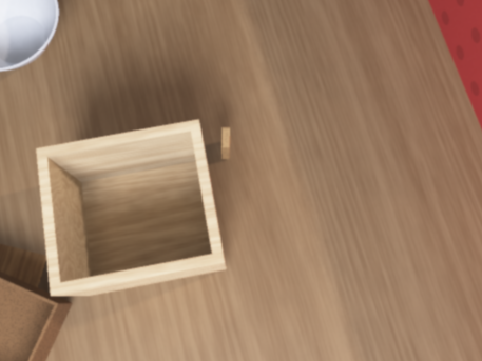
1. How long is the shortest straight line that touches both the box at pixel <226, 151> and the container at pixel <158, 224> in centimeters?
1.6
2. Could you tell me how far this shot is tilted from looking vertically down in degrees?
11
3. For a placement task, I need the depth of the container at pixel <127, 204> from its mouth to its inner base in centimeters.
11.6
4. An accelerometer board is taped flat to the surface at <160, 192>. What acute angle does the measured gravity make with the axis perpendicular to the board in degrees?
0
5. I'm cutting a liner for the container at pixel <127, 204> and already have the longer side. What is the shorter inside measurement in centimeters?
10.6
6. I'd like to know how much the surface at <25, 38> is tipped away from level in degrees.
0
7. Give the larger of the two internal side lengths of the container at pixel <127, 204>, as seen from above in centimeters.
12.4
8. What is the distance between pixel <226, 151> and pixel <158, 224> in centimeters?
10.3
